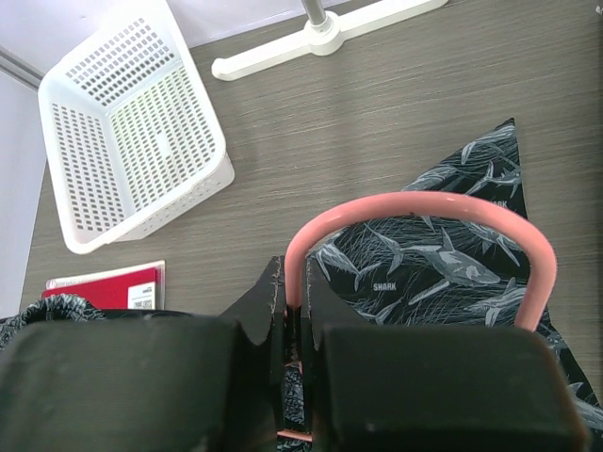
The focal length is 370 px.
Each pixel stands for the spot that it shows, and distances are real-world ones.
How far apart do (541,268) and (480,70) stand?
0.455m

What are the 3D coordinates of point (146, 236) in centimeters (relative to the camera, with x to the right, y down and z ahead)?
(-24.7, 1.8, 58.0)

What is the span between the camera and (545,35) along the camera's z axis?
45.2 centimetres

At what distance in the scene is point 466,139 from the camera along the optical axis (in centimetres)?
45.2

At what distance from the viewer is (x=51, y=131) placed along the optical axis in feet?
1.848

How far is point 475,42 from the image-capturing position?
0.480m

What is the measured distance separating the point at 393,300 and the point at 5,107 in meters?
0.776

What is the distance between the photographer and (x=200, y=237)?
1.793ft

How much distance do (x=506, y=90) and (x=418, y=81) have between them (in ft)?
0.354

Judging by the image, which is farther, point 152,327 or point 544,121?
point 544,121

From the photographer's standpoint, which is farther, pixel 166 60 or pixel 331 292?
pixel 166 60

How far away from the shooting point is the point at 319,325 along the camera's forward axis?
0.082 m

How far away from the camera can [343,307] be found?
3.71 inches

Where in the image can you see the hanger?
(415, 202)

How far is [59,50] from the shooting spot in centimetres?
67.4

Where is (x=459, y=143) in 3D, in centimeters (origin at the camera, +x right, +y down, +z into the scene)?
(19.4, -10.1, 45.4)

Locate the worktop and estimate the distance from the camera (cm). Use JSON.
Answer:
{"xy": [396, 113], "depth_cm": 49.2}

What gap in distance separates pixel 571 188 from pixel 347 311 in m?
0.424

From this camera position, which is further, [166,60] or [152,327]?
[166,60]
